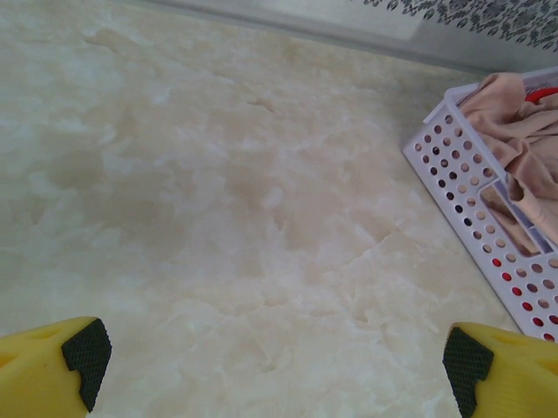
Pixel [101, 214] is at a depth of 9.7 inches.
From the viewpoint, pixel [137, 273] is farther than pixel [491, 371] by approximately 6.4 inches.
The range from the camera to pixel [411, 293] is 11.9 inches.
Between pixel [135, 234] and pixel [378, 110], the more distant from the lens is pixel [378, 110].
